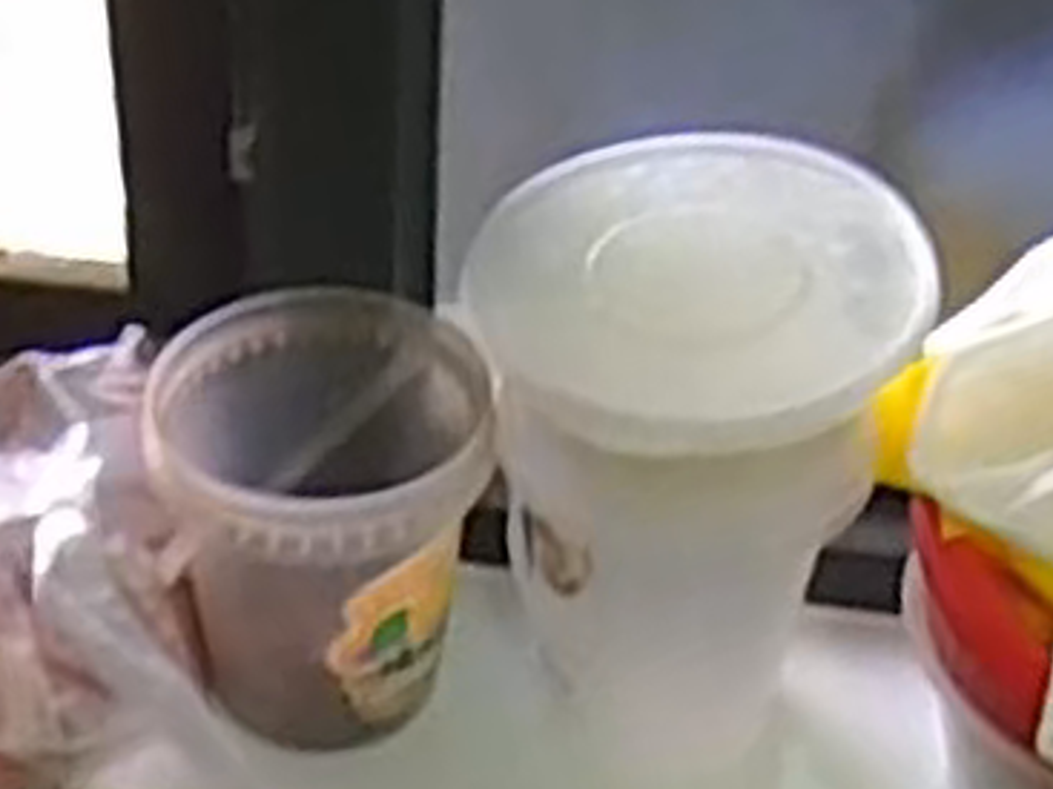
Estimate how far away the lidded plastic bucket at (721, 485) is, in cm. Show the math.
Opposite edges: (696, 134), (696, 764)
Real size: about 21.5 cm
Size in the image = 764 - 134 = 630 px
Focal length: about 2080 px
Depth = focal length * real size / size in the image = 2080 * 21.5 / 630 = 71.0 cm
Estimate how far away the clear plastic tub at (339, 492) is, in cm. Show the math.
Opposite edges: (317, 287), (317, 750)
Real size: about 16.6 cm
Size in the image = 750 - 287 = 463 px
Depth = focal length * real size / size in the image = 2080 * 16.6 / 463 = 74.6 cm
